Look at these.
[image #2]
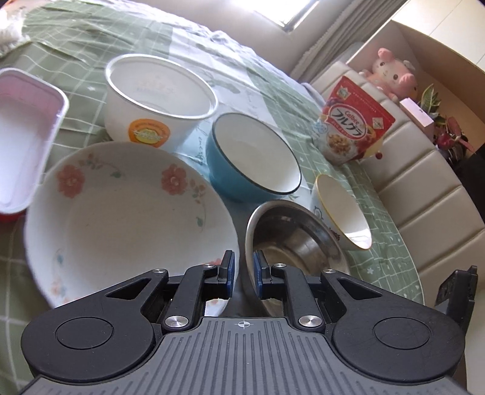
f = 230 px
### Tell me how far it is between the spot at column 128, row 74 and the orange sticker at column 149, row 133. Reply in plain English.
distance from the spot at column 128, row 74 to the orange sticker at column 149, row 133 is roughly 4.3 in

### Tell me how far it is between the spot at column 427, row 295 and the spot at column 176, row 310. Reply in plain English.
The distance from the spot at column 427, row 295 to the spot at column 176, row 310 is 33.5 in.

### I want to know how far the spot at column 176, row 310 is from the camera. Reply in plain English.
The camera sees the spot at column 176, row 310 at a depth of 2.6 in.

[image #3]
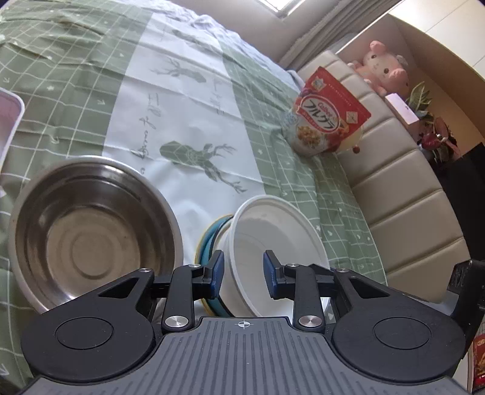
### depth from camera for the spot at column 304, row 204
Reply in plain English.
The spot at column 304, row 204 appears at a camera distance of 19.7 in.

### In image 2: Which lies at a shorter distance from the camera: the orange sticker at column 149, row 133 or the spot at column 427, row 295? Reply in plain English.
Of the orange sticker at column 149, row 133 and the spot at column 427, row 295, the lower depth value goes to the orange sticker at column 149, row 133.

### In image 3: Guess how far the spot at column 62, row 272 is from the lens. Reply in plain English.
The distance from the camera to the spot at column 62, row 272 is 6.5 in.

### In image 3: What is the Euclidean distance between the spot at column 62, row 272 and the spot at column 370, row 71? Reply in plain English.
The distance from the spot at column 62, row 272 to the spot at column 370, row 71 is 64.8 in.

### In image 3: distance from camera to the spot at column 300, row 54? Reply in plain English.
The camera is separated from the spot at column 300, row 54 by 69.5 in.

